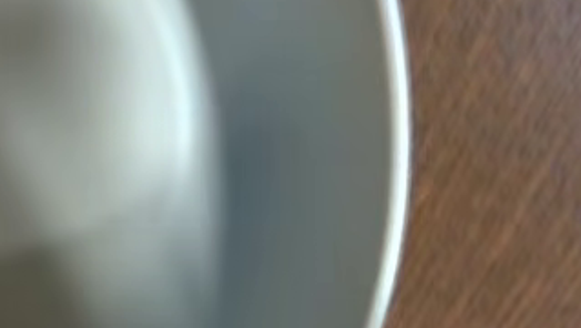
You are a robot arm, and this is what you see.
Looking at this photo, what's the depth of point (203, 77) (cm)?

12.3cm

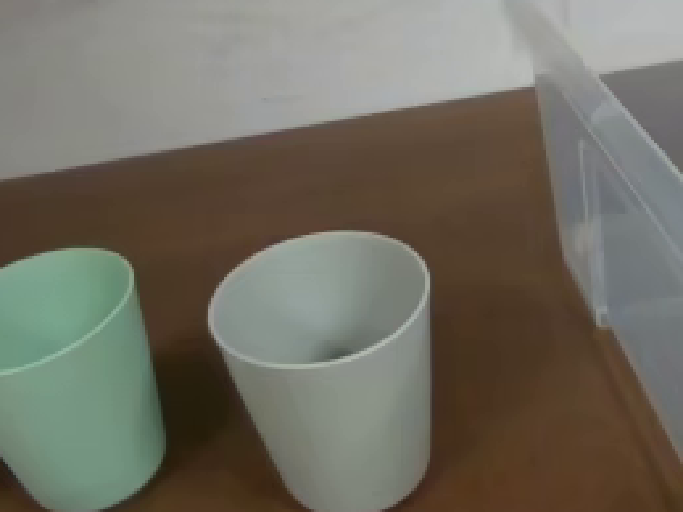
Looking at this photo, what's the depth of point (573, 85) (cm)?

28.4cm

